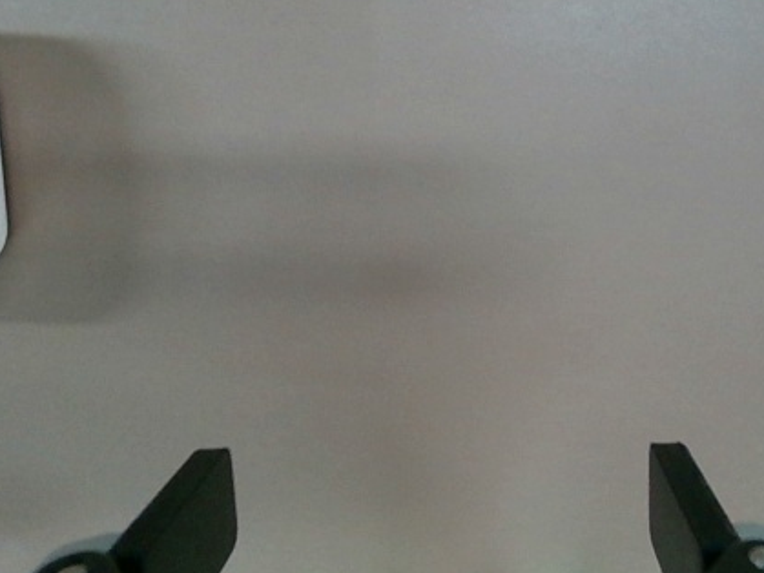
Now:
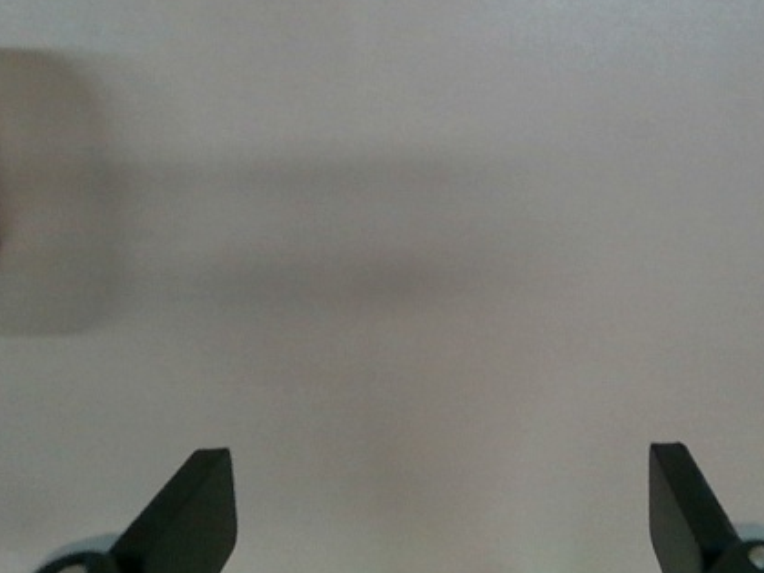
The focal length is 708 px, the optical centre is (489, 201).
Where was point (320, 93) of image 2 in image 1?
[341, 90]
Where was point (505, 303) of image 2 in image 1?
[519, 306]
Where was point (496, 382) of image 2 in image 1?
[506, 384]
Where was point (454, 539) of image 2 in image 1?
[458, 540]
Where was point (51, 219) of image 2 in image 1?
[67, 207]
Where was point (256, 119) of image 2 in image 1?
[276, 114]
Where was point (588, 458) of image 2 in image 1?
[594, 464]
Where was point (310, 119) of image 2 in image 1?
[330, 116]
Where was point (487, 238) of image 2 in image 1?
[503, 240]
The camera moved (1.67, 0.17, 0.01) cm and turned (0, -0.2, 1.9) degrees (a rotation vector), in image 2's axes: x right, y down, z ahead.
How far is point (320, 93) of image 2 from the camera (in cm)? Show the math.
In image 1: (341, 90)
Lens distortion: small
With the camera's turn undone = (341, 90) rotated by (0, 0.2, -1.9) degrees = (340, 95)
Disparity in x = 340 - 320 = 20 px
Pixels from centre = 340 - 489 = -149 px
Depth = (focal length · move right - pixels from centre · move ahead) / disparity = (708 · 1.67 - (-149) · 0.01) / 20 = (1182.36 - (-1.49)) / 20 = 1183.85 / 20 = 59.2 cm
